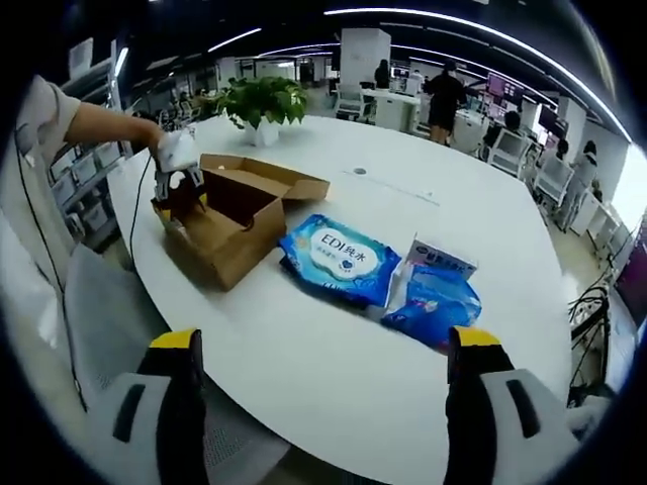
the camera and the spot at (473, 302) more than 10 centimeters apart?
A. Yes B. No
A.
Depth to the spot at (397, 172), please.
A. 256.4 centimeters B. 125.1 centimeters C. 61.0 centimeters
C.
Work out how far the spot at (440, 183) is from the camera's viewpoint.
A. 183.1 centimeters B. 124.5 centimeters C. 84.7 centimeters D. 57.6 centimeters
D.
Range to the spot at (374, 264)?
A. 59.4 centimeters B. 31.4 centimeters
B.
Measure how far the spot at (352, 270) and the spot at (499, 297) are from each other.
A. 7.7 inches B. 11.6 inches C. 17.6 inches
B.
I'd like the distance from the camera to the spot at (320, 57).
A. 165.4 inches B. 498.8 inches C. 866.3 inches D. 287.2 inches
A.
